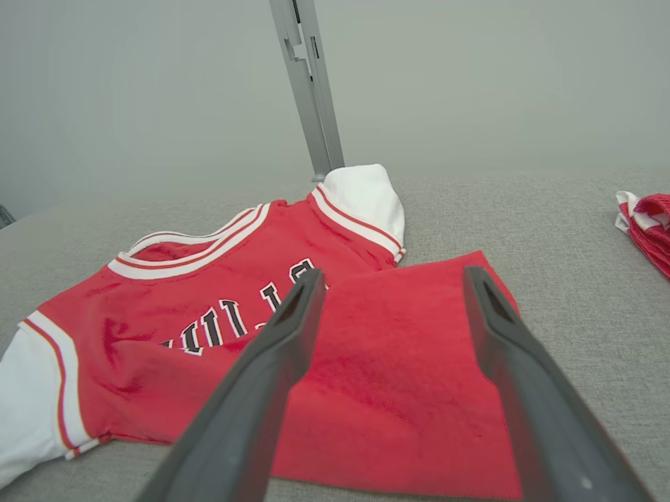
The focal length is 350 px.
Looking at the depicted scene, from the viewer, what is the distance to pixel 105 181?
0.951 m

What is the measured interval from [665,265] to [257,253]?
12.59 inches

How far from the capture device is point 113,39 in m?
0.719

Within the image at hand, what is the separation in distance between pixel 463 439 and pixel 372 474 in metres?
0.045

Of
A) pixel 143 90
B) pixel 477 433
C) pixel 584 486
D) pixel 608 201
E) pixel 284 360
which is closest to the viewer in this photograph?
pixel 584 486

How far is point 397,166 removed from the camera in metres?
0.732

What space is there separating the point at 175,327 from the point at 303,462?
151 mm

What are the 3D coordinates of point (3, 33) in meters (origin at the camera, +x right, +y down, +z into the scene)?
(-0.689, -0.453, 0.764)

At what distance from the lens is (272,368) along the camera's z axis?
3.02 inches

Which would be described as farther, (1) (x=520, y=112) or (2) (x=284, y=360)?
(1) (x=520, y=112)

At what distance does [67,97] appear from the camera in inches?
32.55

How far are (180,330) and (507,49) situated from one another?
2.082ft

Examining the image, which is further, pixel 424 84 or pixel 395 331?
pixel 424 84

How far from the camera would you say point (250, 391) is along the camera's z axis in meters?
0.071

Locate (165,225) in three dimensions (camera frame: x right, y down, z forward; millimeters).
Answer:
(-192, -29, 425)

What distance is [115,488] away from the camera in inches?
8.00

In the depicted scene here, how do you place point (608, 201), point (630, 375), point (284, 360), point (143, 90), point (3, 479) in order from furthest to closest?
1. point (143, 90)
2. point (608, 201)
3. point (3, 479)
4. point (630, 375)
5. point (284, 360)

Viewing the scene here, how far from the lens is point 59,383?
0.250 meters

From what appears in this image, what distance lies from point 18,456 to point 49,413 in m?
0.026

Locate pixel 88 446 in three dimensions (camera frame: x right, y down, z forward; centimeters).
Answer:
(-14.4, 11.5, 21.8)

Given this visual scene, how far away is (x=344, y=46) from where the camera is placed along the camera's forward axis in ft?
2.037

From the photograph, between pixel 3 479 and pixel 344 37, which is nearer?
pixel 3 479
